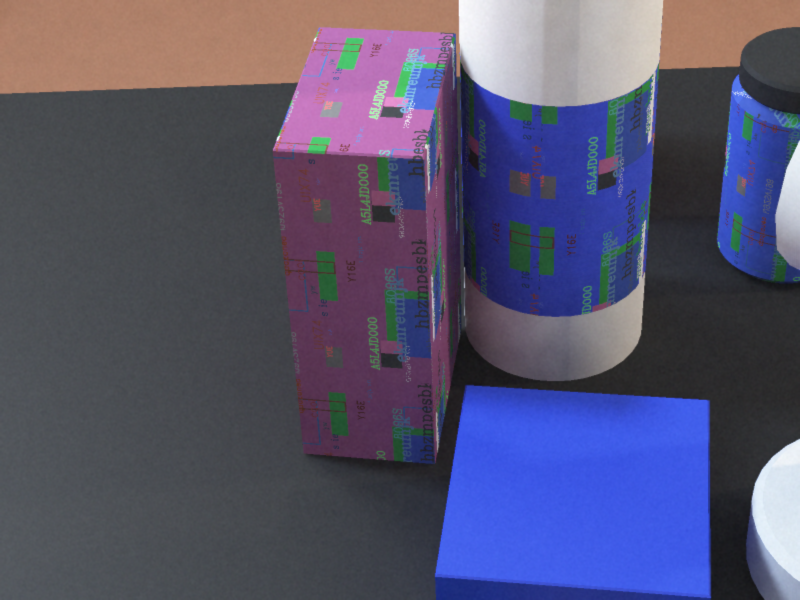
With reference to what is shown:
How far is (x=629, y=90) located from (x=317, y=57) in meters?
0.134

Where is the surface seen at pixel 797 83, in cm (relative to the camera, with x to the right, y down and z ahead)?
(18.6, -10.1, 79.2)

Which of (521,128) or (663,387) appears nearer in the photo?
(521,128)

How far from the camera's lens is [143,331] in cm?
85.3

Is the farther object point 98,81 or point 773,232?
point 98,81

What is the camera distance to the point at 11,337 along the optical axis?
0.853 metres

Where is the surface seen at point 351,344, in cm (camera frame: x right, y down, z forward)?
(-2.1, 1.9, 73.2)

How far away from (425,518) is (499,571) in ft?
0.333

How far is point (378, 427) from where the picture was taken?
761 millimetres

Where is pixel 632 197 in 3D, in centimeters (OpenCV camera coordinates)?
(10.4, -4.6, 76.0)

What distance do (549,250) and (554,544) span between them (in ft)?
0.519

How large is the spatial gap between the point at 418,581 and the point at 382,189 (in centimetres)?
16.9

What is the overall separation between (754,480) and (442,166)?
19.9 cm

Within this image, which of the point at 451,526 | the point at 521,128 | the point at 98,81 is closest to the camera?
the point at 451,526

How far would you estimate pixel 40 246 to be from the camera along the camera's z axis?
2.993 feet

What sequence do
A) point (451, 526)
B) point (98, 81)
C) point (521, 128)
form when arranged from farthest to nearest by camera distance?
point (98, 81) → point (521, 128) → point (451, 526)

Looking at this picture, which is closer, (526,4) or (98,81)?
(526,4)

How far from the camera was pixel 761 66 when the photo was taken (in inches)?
31.67

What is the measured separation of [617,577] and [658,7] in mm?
241

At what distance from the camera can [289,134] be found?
0.681m

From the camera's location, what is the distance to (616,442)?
70.0 centimetres

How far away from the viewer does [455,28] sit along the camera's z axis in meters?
2.534

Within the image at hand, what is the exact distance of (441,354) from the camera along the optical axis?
0.767m
